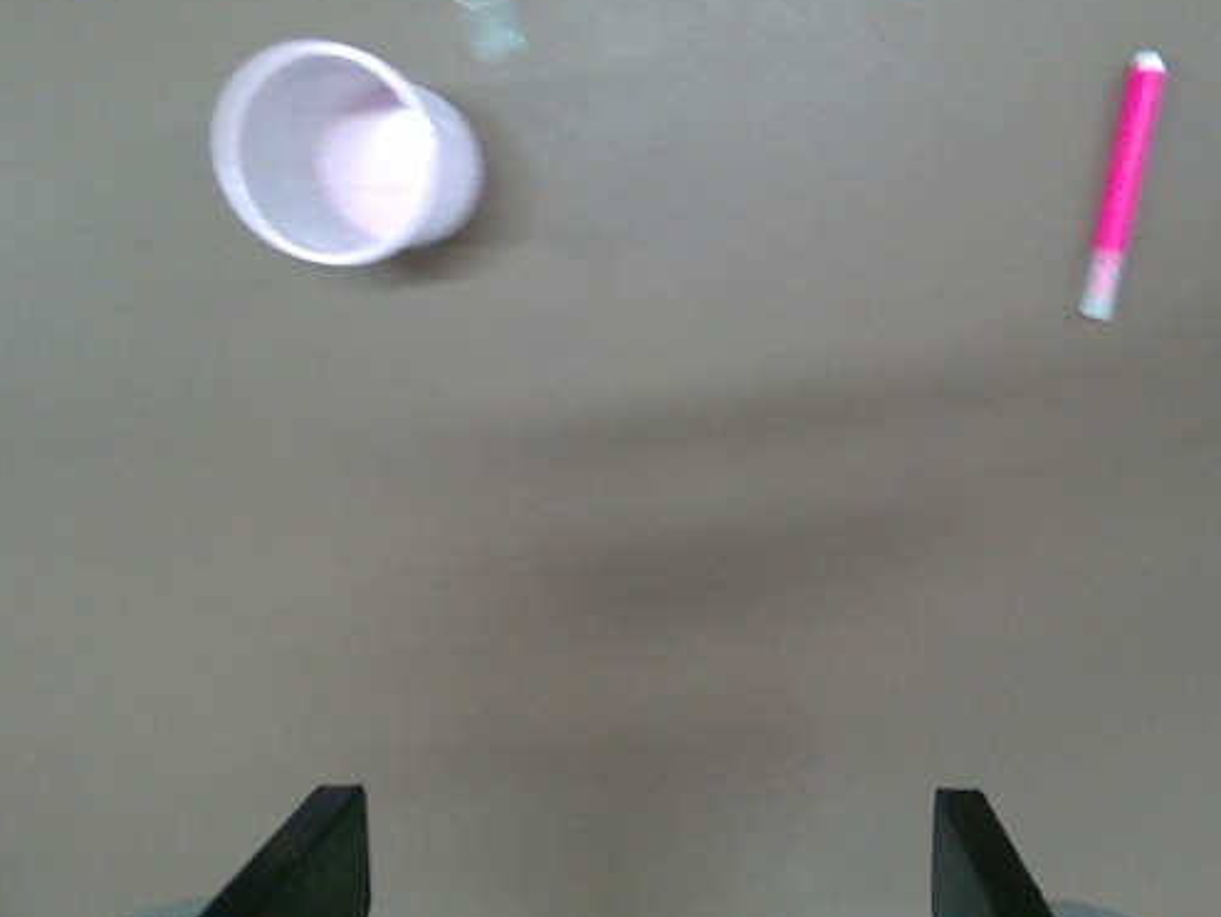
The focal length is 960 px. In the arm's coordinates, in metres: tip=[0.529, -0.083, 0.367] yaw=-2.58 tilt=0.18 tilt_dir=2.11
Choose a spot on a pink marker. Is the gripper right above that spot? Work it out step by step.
Pink marker: at (1123, 186)
Spot straight below the gripper: (697, 386)
Gap right in the image ≈ 0.215 m
Gap up in the image ≈ 0.102 m
Image right, in the arm's axes = (cos(yaw), sin(yaw)) = (cos(-2.58), sin(-2.58)) = (-0.846, -0.533)
Image up, in the arm's axes = (-sin(yaw), cos(yaw)) = (0.533, -0.846)
Move = gap right * image right + gap up * image up = 0.215 * (-0.846, -0.533) + 0.102 * (0.533, -0.846) = (-0.128, -0.201) m
New position = tip + move = (0.529, -0.083) + (-0.128, -0.201) = (0.401, -0.284) m
Length of the move = sqrt((-0.128)^2 + (-0.201)^2) = 0.238 m
Lined up (within 0.02 m)? 0.238 >= 0.02, so no
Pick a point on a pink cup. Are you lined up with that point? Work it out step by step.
Pink cup: at (337, 156)
Spot straight below the gripper: (697, 386)
Gap right in the image ≈ -0.175 m
Gap up in the image ≈ 0.122 m
Image right, in the arm's axes = (cos(yaw), sin(yaw)) = (cos(-2.58), sin(-2.58)) = (-0.846, -0.533)
Image up, in the arm's axes = (-sin(yaw), cos(yaw)) = (0.533, -0.846)
Move = gap right * image right + gap up * image up = -0.175 * (-0.846, -0.533) + 0.122 * (0.533, -0.846) = (0.213, -0.010) m
New position = tip + move = (0.529, -0.083) + (0.213, -0.010) = (0.742, -0.093) m
Length of the move = sqrt(0.213^2 + (-0.010)^2) = 0.213 m
Lined up (within 0.02 m)? 0.213 >= 0.02, so no
